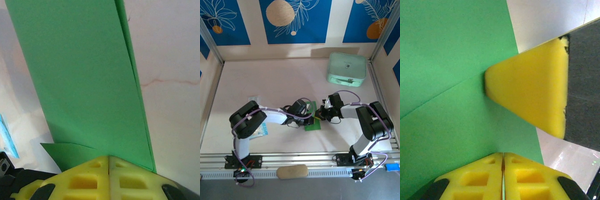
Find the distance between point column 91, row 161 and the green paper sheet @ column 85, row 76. 4 centimetres
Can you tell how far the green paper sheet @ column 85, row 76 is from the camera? 9 centimetres
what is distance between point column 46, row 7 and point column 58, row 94 5 centimetres
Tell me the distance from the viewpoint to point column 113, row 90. 7 centimetres
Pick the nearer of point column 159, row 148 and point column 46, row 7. point column 159, row 148
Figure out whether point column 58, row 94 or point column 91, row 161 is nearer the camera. point column 91, row 161
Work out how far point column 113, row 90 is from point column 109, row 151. 4 centimetres
